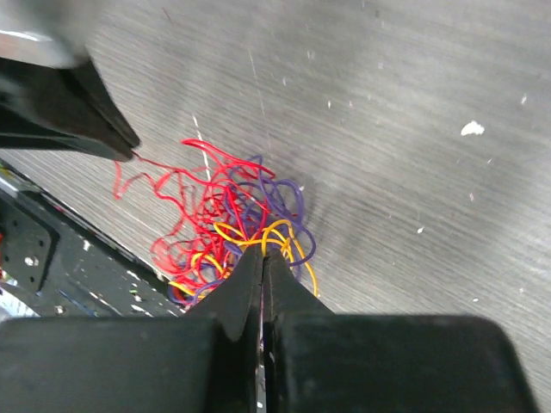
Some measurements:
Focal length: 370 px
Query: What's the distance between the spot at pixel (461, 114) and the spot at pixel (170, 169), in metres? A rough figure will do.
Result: approximately 0.20 metres
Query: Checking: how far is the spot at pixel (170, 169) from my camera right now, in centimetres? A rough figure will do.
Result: approximately 29 centimetres
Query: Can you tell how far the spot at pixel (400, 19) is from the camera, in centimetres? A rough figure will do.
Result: approximately 22 centimetres
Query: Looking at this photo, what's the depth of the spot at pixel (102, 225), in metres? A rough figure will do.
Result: approximately 0.32 metres
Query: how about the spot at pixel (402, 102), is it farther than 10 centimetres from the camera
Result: yes
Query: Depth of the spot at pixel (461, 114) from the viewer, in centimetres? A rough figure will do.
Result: approximately 21 centimetres
